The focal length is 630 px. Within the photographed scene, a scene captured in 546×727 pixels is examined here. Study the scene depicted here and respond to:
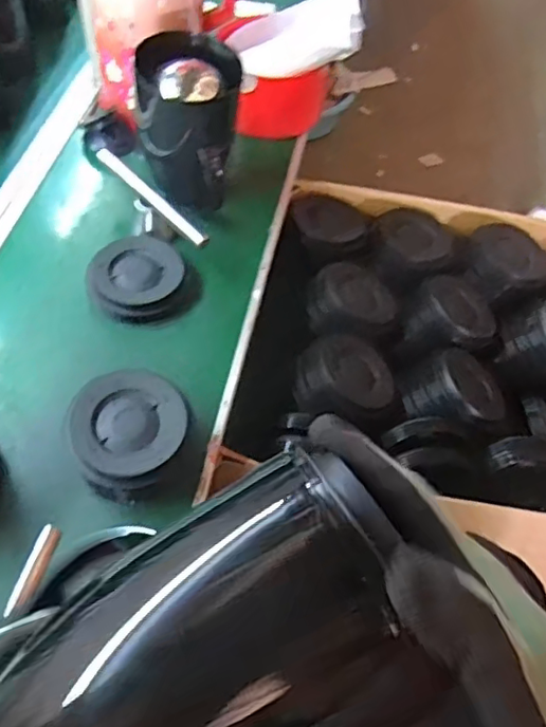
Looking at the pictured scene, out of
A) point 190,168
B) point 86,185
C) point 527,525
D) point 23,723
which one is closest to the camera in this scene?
point 23,723

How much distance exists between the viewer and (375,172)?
2.086m

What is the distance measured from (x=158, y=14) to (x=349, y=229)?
1.266 feet

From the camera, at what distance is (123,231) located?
846 millimetres

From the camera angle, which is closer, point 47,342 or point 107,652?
point 107,652

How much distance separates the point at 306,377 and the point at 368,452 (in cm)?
48.6

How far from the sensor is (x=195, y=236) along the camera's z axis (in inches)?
29.72

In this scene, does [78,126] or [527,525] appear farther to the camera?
[78,126]

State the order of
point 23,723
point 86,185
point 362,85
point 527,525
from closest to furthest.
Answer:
point 23,723, point 527,525, point 86,185, point 362,85

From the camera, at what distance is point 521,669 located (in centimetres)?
23.8

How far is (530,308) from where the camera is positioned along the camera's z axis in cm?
87.0

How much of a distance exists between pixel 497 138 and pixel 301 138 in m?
1.534

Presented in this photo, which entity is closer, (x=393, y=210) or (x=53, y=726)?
(x=53, y=726)

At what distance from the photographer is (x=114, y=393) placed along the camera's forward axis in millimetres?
602

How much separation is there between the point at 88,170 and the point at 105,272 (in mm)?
232

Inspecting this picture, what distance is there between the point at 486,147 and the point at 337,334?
1.741m

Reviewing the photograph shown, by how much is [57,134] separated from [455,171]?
1739 millimetres

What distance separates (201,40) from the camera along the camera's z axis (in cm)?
75.0

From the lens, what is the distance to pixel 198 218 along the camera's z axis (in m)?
0.836

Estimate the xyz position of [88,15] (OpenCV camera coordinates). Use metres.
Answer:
(-0.260, -0.490, 0.879)

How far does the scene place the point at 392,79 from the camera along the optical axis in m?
2.459

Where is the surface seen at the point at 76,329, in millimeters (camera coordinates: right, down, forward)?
(-230, -41, 735)

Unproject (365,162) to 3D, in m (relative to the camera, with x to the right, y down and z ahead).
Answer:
(0.309, -0.674, 2.114)
